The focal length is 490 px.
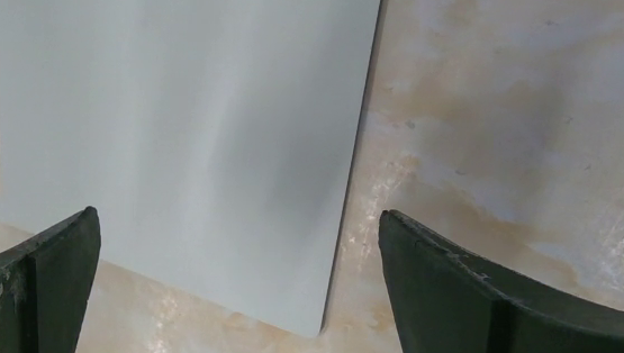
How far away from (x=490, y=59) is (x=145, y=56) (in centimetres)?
13.4

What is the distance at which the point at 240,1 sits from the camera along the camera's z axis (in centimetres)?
17.8

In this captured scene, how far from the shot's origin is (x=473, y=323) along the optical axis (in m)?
0.094

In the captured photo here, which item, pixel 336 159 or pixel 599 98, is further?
pixel 336 159

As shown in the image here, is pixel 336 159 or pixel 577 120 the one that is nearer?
pixel 577 120

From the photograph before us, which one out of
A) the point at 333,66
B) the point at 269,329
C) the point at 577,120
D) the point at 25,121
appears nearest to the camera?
the point at 577,120

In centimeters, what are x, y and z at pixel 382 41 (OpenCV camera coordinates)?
(2.3, -4.5, 16.3)

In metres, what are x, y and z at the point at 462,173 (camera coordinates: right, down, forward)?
(0.048, -0.001, 0.165)

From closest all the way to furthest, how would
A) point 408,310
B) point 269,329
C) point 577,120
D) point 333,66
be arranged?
point 408,310 → point 577,120 → point 333,66 → point 269,329

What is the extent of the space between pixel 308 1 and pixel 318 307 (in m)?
0.117

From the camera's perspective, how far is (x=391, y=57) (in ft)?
0.537

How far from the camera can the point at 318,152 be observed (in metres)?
0.181

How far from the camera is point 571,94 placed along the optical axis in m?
0.149

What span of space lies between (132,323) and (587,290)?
0.645ft

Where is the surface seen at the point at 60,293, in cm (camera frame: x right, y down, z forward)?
(-6.1, 2.8, 11.1)

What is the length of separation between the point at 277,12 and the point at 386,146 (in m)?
0.062

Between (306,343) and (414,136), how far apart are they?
0.317 feet

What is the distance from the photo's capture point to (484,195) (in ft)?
0.539

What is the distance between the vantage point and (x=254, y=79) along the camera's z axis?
0.601 feet

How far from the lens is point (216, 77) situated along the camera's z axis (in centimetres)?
18.9

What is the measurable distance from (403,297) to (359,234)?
0.171ft

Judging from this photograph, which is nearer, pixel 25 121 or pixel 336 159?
pixel 336 159

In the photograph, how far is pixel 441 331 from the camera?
108 millimetres
